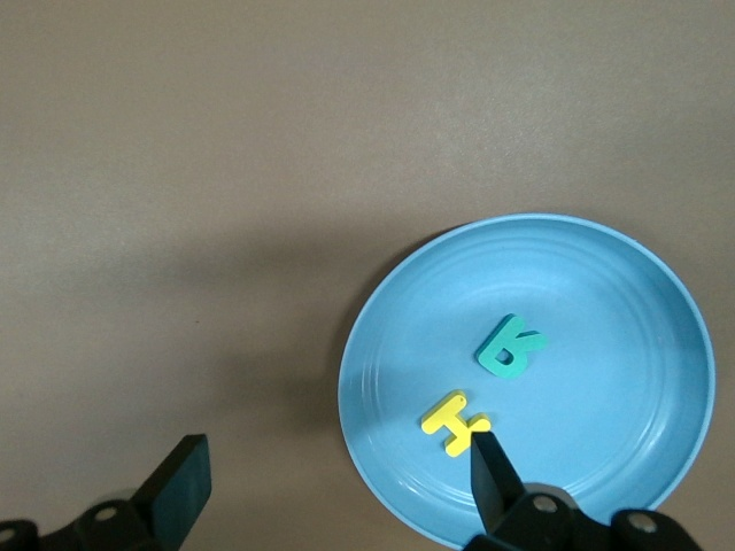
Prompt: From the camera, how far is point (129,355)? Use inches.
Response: 10.6 inches

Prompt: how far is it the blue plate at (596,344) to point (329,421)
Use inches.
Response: 6.4 inches

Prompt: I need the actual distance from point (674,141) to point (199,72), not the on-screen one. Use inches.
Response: 10.0 inches

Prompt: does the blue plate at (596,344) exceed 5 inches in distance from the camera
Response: yes

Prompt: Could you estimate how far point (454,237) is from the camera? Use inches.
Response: 8.7 inches

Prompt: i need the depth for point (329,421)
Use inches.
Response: 10.6 inches

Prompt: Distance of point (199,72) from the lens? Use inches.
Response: 9.3 inches

